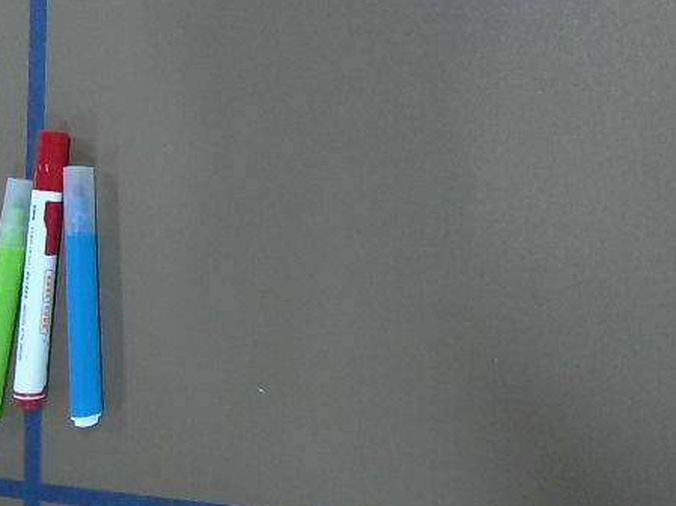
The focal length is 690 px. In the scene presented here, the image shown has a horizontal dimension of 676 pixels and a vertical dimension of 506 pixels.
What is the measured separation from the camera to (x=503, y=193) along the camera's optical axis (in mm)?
323

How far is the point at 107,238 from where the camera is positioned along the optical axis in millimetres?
365

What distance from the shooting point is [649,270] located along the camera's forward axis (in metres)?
0.312

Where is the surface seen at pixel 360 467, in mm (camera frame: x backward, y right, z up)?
(-345, 11, -104)

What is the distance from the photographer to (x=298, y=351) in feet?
1.140

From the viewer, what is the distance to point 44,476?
1.247ft

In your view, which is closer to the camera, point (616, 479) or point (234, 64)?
point (616, 479)

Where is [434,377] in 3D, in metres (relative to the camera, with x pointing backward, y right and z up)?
(-0.335, 0.046, -0.059)

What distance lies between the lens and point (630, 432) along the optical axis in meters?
0.319

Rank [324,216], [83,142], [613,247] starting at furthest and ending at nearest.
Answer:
[83,142] > [324,216] > [613,247]

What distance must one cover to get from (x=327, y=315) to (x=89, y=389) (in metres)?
0.129

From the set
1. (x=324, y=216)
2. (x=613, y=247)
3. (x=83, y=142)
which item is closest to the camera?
(x=613, y=247)

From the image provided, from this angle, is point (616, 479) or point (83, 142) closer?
point (616, 479)

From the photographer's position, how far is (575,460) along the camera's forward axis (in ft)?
1.064

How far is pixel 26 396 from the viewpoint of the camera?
14.32 inches

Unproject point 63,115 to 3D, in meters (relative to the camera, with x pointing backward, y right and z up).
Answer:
(-0.365, -0.145, 0.073)

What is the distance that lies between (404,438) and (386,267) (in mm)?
83

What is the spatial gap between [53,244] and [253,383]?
0.126 metres

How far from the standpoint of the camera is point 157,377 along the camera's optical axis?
36.4cm

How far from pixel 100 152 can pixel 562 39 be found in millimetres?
237

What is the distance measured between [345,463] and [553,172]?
0.171 meters

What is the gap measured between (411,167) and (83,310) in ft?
0.597

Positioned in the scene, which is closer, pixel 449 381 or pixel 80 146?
pixel 449 381
